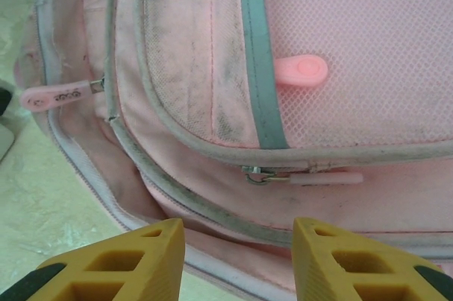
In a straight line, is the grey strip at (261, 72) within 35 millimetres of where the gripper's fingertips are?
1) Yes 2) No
2
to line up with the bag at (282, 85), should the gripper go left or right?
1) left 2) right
2
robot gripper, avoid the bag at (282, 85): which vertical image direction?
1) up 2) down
2
